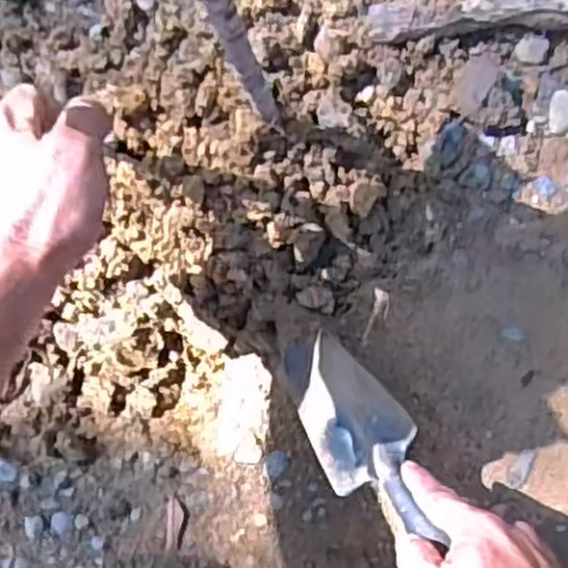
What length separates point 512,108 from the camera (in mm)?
553

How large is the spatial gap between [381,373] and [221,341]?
0.12 m

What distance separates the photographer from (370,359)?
22.42 inches

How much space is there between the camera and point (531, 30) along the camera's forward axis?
0.55 metres

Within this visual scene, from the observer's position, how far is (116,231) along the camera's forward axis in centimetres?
58.0

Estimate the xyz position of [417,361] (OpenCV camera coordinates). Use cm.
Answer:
(10.0, 5.8, 56.5)

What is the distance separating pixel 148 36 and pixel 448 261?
26.3 centimetres

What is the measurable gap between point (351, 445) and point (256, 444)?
0.316 ft

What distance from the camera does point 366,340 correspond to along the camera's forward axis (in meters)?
0.57

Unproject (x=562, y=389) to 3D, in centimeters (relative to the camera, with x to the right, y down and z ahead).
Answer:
(20.7, 7.8, 54.7)

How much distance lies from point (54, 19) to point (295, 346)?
29.0 centimetres

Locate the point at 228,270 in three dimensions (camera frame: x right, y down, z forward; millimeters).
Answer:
(-40, -9, 577)

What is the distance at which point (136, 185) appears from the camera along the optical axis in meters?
0.56

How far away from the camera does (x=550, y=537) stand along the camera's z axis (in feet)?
1.76

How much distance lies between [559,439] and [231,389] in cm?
25.3

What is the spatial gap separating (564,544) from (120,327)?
36.8cm

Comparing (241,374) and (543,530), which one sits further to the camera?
(241,374)

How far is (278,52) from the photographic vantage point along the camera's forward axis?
55.9 cm

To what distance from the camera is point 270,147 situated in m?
0.55
